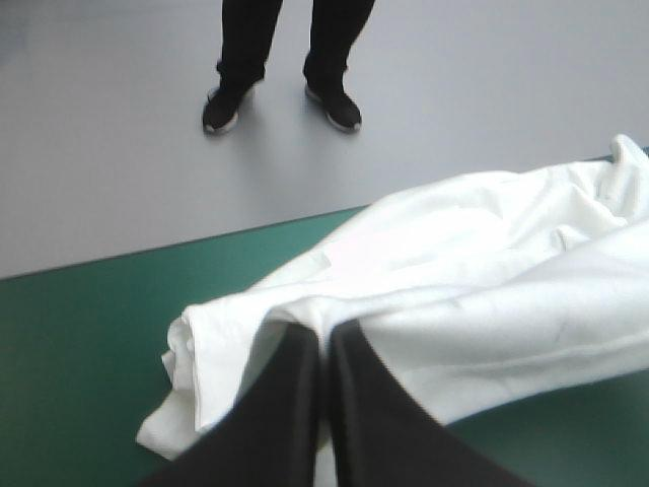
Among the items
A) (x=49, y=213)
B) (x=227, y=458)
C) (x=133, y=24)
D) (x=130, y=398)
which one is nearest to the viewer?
(x=227, y=458)

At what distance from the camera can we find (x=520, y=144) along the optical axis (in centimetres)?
165.9

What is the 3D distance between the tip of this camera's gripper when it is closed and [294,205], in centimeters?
135.2

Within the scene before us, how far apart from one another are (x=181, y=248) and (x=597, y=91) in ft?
6.025

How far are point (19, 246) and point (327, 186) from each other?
85.4cm

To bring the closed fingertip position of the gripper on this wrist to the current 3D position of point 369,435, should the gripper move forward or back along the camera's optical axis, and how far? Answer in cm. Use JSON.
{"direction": "back", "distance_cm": 5.0}

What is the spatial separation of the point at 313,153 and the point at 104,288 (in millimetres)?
1182

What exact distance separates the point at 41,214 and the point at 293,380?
1531 mm

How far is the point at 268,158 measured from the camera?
156.2 cm

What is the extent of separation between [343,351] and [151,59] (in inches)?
75.47

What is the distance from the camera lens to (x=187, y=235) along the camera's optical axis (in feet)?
4.572

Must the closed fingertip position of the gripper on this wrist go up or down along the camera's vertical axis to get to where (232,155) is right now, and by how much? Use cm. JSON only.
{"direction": "up", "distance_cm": 22.8}

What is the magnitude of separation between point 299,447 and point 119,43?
2045mm

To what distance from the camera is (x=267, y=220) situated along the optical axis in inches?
56.42

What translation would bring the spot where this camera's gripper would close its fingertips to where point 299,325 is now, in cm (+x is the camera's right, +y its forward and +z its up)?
(-0.6, -1.2, 0.8)

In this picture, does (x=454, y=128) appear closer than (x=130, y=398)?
No

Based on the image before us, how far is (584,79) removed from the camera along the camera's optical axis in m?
1.867

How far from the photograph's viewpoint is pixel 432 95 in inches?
69.57

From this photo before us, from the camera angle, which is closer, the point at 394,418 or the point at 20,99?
the point at 394,418

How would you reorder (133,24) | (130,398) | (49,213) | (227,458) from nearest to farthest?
(227,458) < (130,398) < (49,213) < (133,24)

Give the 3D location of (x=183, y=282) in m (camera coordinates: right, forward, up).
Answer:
(-0.124, 0.454, -0.058)

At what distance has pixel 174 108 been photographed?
1679 millimetres

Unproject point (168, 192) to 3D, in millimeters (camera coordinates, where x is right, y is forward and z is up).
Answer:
(-444, 1474, 77)

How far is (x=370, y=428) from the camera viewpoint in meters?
0.071

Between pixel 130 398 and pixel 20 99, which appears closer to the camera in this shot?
pixel 130 398

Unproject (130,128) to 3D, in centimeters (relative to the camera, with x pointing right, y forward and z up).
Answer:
(-60.8, 161.4, 28.9)

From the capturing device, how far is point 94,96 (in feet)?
5.533
